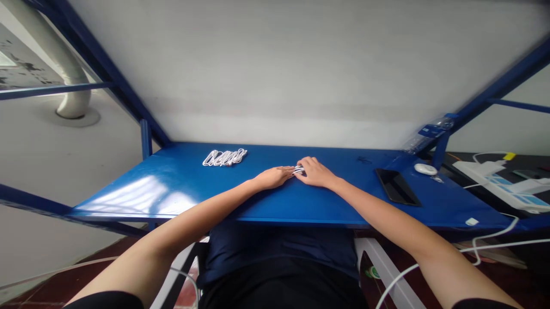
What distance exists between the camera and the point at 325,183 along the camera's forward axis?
1.290 ft

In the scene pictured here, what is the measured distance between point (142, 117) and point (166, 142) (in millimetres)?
149

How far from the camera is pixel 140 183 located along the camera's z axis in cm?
59.5

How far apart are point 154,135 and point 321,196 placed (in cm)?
71.2

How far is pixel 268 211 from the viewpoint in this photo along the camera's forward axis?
0.358 m

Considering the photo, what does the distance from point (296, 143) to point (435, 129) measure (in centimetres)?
53.5

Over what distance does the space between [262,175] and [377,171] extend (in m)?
0.423

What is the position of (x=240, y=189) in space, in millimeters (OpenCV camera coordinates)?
(-97, 117, 343)

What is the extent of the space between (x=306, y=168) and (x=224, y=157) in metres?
0.317

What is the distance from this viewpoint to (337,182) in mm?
388

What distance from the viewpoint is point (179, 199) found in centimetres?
83.5

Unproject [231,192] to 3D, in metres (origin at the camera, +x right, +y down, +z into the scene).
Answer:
(-0.117, 0.123, 0.339)

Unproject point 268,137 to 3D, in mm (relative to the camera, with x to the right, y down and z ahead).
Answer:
(-46, -94, 567)

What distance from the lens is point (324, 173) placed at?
0.410 metres

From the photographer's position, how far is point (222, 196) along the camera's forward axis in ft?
1.068

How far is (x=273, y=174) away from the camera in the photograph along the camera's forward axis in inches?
15.75

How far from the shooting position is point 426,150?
0.646 meters
